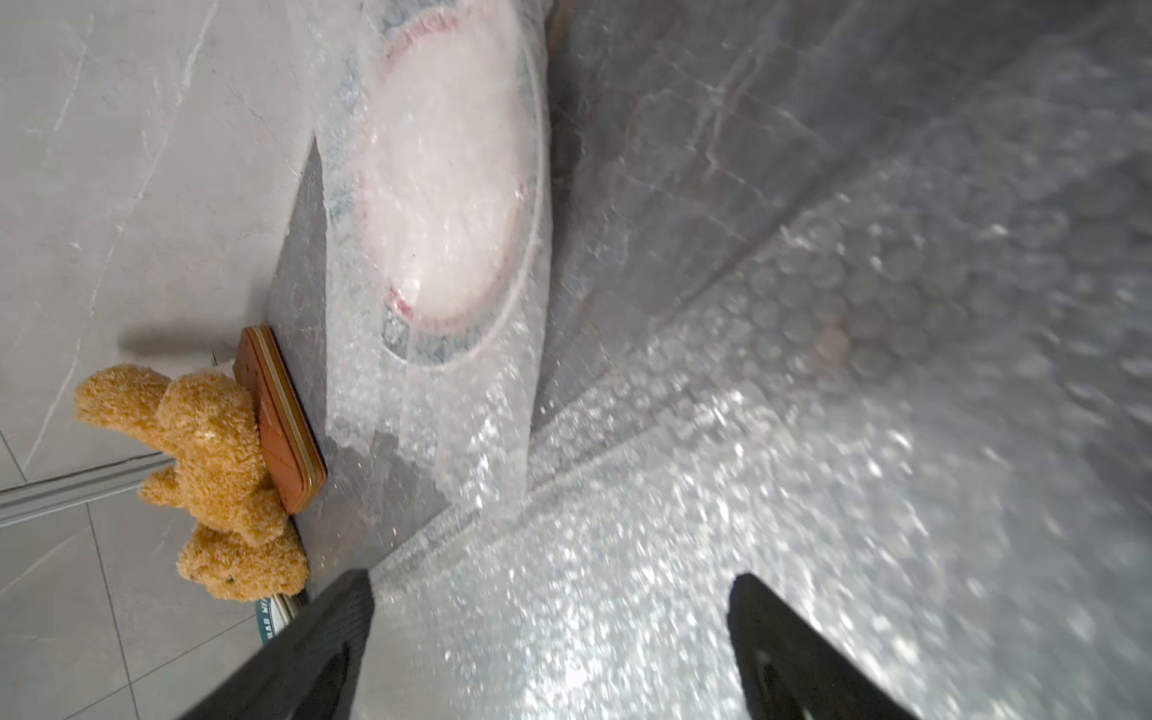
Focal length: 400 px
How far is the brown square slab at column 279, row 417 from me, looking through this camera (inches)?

17 in or so.

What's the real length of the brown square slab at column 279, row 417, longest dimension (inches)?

Roughly 8 in at its longest.

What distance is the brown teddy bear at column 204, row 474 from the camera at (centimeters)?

That's 45 cm.

